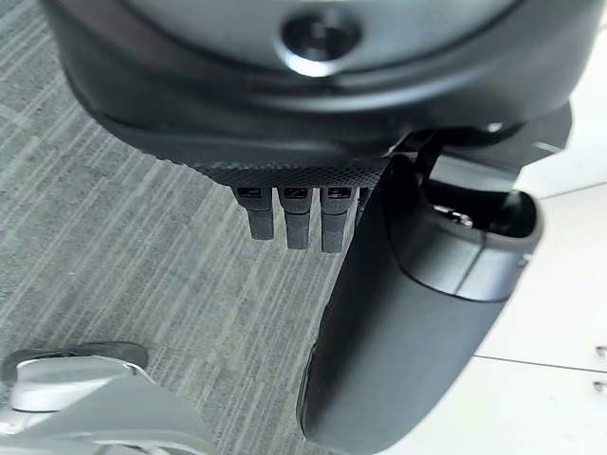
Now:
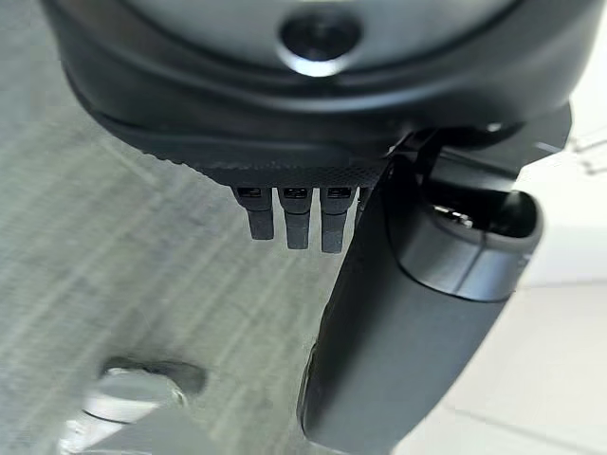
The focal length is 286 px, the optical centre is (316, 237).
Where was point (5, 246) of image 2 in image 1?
out of view
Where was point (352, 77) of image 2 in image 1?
moved
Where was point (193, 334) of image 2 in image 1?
[120, 310]
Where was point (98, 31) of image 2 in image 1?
on the gripper
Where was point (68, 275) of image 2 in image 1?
out of view
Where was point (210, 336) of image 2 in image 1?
[142, 311]
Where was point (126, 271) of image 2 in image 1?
[16, 246]
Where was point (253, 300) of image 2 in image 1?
[192, 264]
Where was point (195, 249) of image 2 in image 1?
[105, 213]
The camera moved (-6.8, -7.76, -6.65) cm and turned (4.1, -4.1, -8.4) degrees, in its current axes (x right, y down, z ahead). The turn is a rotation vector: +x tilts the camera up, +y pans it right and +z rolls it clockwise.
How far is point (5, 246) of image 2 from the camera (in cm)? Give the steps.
Same point in image 1: out of view, so can't triangulate
Estimated depth ~ 42.3 cm
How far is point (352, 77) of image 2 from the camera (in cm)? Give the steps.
Same point in image 1: it moved, so can't triangulate
Estimated depth ~ 4.7 cm
